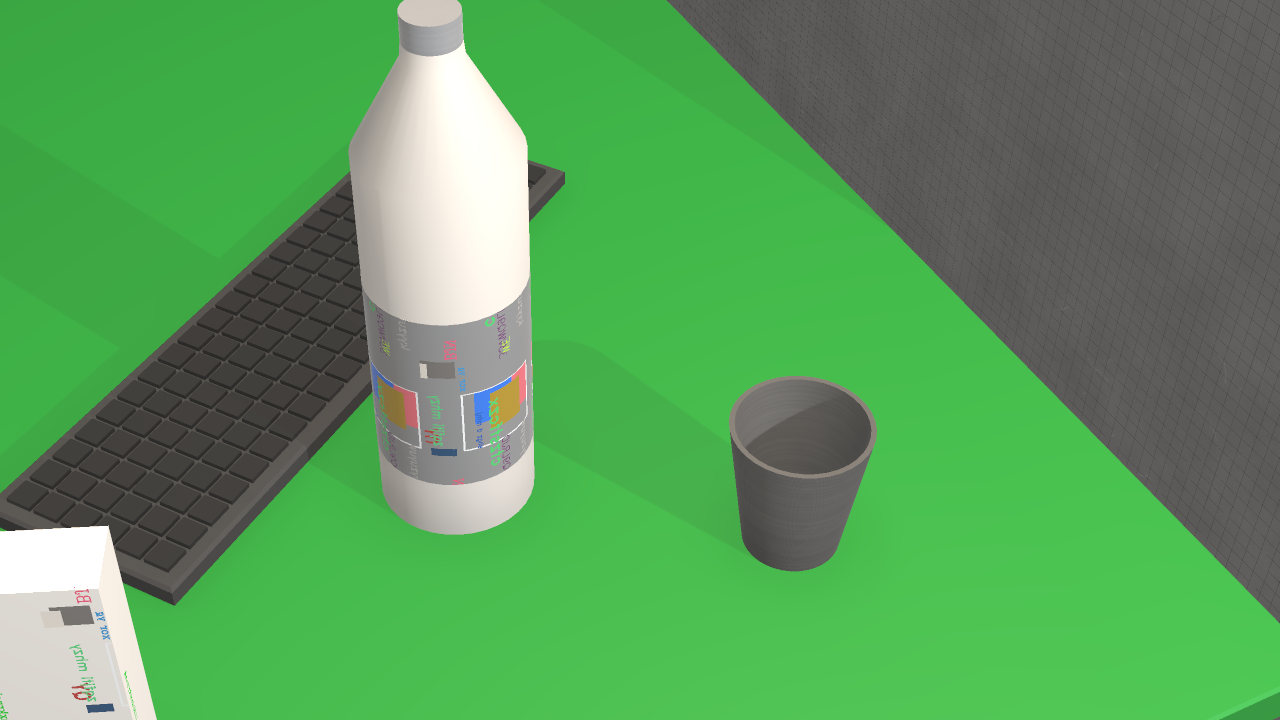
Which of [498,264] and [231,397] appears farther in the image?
[231,397]

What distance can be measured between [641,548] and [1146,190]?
1.336 ft

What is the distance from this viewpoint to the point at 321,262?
1174mm

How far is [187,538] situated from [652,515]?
0.258 meters

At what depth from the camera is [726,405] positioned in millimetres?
1107

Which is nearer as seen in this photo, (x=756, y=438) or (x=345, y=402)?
(x=756, y=438)

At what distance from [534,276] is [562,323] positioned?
51 millimetres

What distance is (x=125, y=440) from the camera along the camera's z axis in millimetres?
1049

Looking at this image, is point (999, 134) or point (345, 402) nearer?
point (345, 402)

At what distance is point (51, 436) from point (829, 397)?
45.7 cm

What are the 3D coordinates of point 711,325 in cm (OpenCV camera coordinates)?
(4.6, -2.2, 116.2)

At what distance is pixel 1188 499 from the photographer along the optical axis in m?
1.209

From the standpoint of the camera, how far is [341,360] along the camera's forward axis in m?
1.104

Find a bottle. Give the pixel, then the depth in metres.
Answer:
(446, 282), 0.901 metres

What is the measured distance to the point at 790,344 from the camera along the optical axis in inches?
45.30

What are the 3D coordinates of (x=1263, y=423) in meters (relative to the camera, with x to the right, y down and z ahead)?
(0.382, 0.039, 1.118)

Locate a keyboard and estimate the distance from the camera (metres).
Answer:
(221, 407), 1.071 metres

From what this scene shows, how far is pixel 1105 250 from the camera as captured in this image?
1211 mm

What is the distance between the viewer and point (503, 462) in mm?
1000
